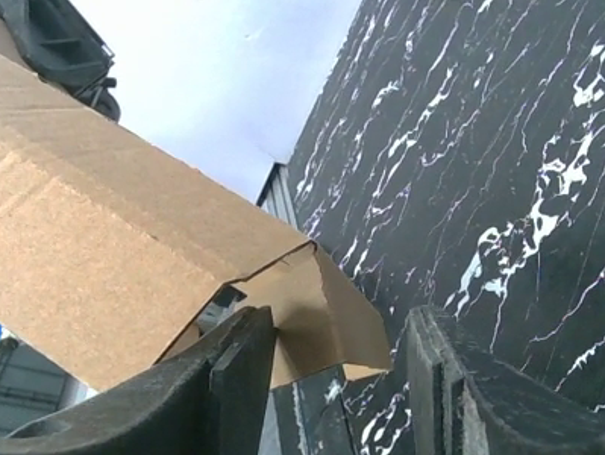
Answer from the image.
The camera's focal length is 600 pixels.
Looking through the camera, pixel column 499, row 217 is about 38.9 centimeters away.
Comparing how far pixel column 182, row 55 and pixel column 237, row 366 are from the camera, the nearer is pixel column 237, row 366.
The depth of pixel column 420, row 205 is 49.8 centimeters.
